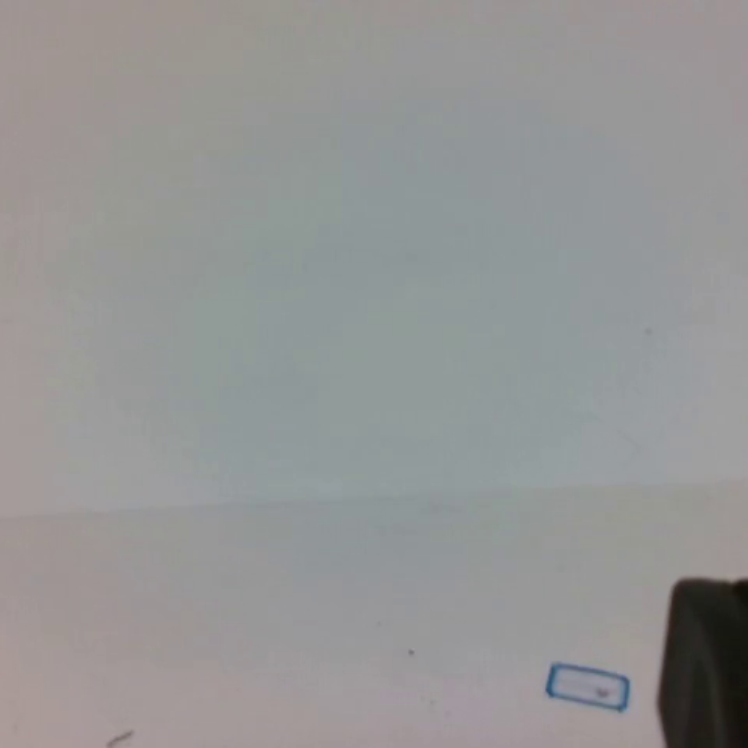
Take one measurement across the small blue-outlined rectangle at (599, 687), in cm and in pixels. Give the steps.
Real span ≈ 3.8 cm
Edges: (549, 677), (628, 694)
Span in the image = sqrt((628 - 549)^2 + (694 - 677)^2) = 81 px
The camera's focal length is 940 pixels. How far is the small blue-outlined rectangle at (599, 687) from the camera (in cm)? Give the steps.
Depth = focal length * real span / span in the image = 940 * 3.8 / 81 = 44.1 cm
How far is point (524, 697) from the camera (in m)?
0.467
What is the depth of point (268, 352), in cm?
55.5
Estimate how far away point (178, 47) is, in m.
0.476
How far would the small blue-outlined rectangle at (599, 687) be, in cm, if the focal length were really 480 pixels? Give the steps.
Depth = focal length * real span / span in the image = 480 * 3.8 / 81 = 22.5 cm
